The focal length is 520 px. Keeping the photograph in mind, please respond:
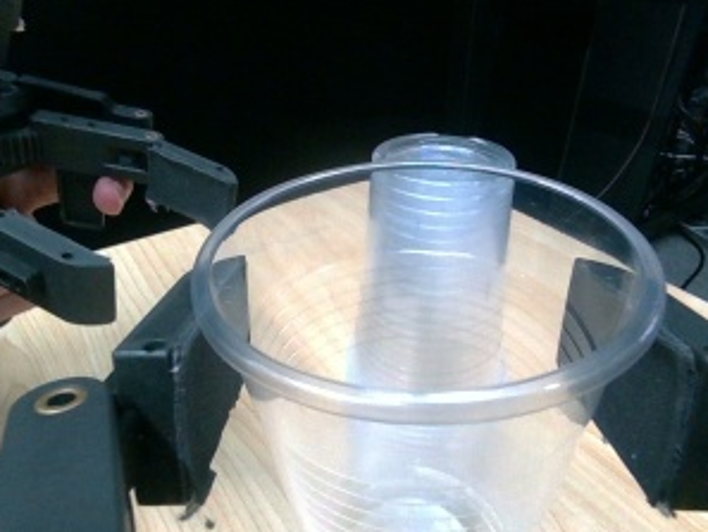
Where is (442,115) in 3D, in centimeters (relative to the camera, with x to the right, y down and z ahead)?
(24.7, -41.9, 144.8)

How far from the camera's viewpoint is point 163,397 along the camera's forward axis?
61 mm

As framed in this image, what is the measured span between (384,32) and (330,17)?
166mm

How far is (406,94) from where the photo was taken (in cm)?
131.7

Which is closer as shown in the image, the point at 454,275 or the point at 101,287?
the point at 454,275

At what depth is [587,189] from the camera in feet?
4.633

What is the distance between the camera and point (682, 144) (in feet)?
5.119

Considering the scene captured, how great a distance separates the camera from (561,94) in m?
1.358

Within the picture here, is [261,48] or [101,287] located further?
[261,48]

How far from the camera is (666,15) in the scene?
3.780 feet

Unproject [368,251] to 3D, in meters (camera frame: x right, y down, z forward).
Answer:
(0.003, -0.003, 0.098)

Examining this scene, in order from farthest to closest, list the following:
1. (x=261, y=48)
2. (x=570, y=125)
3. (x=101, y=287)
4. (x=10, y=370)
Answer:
(x=570, y=125) → (x=261, y=48) → (x=10, y=370) → (x=101, y=287)

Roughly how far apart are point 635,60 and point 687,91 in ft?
1.410

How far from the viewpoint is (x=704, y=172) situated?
1.599m

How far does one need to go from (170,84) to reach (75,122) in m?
0.773

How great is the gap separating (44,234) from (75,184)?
0.252 ft

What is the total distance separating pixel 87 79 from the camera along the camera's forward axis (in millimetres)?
813

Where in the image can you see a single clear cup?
(423,380)
